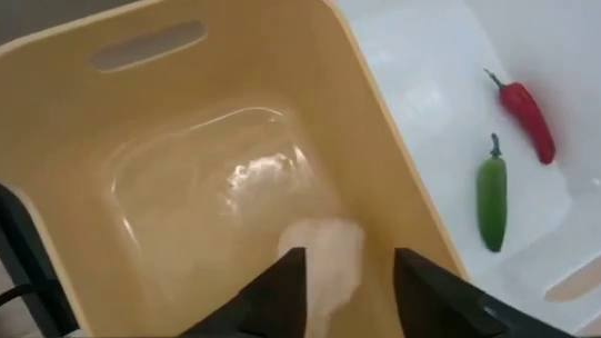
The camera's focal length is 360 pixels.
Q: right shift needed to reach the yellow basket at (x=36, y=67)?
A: no
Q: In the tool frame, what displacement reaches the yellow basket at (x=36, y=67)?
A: left by 0.110 m / up by 0.058 m / forward by 0.038 m
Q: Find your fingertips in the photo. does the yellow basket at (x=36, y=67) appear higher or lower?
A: higher
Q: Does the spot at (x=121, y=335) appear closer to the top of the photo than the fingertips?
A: no
